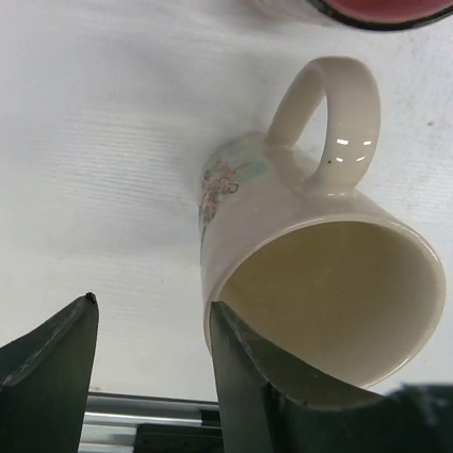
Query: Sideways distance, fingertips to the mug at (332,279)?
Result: Right: 9.1 cm.
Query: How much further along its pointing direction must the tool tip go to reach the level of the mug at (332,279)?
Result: Approximately 5.0 cm.
